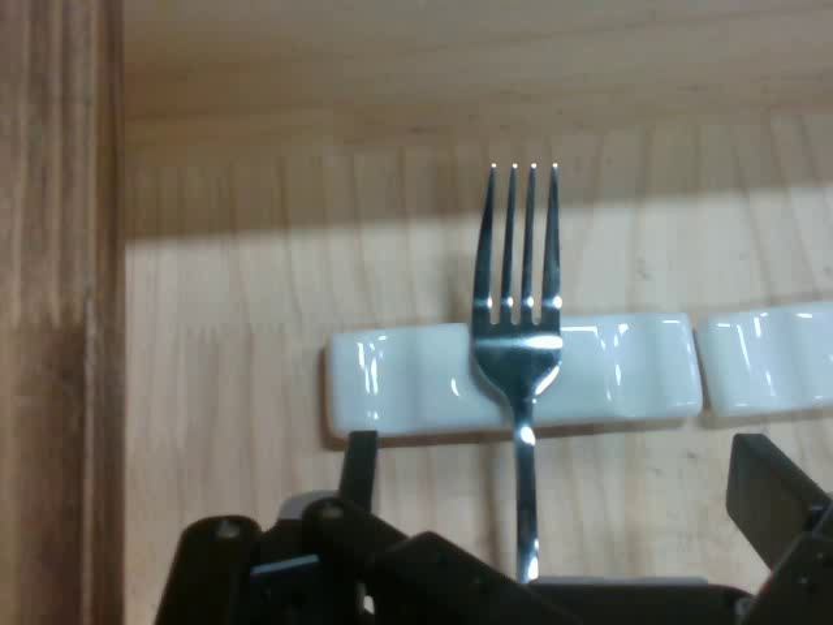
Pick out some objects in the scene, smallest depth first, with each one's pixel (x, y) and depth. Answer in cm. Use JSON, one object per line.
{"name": "silver metal fork", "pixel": [521, 358], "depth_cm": 24.1}
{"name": "white ceramic cutlery rest", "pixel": [625, 367], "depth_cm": 24.4}
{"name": "white ceramic cutlery rest", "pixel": [777, 360], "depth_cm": 24.7}

